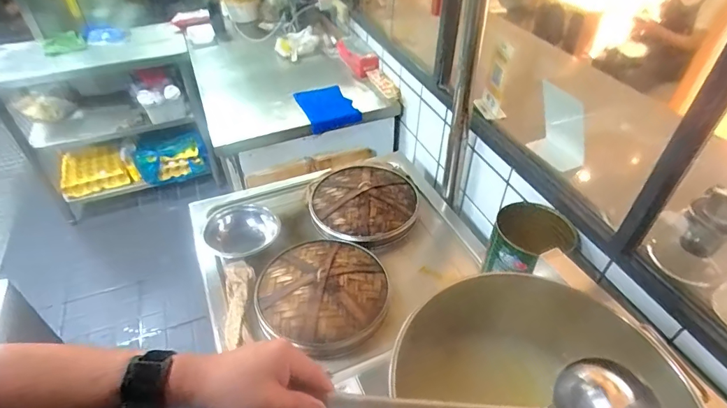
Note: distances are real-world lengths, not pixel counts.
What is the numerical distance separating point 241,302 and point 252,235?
0.682 feet

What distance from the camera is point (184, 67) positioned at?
5.497 feet

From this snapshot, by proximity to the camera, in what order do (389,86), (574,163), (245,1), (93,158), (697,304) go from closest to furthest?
1. (697,304)
2. (574,163)
3. (389,86)
4. (93,158)
5. (245,1)

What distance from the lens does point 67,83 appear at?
182.5 centimetres

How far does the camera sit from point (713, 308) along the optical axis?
2.176 feet

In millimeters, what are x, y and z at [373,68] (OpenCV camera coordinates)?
(37, -493, 1548)

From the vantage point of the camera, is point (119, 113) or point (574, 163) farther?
point (119, 113)

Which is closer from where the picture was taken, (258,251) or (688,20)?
(258,251)

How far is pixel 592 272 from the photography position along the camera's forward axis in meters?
0.818

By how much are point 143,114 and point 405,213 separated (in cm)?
145.4

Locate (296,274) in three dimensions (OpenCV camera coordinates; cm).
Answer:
(-14.2, 14.9, 89.4)

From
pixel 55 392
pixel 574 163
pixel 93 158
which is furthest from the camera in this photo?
pixel 93 158

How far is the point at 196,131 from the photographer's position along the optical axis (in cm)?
204.9

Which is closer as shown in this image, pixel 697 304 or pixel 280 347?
pixel 280 347

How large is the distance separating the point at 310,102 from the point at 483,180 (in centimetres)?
61.6

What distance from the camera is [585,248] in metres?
0.813

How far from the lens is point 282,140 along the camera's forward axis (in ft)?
4.236

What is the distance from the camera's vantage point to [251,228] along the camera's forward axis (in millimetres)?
1060

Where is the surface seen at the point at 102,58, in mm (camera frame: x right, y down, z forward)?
(-1104, -616, 1797)

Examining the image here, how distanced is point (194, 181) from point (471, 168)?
61.26 inches

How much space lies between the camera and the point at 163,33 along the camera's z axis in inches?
75.71

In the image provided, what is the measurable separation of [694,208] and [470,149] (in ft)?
1.667

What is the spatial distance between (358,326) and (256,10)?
1845 millimetres
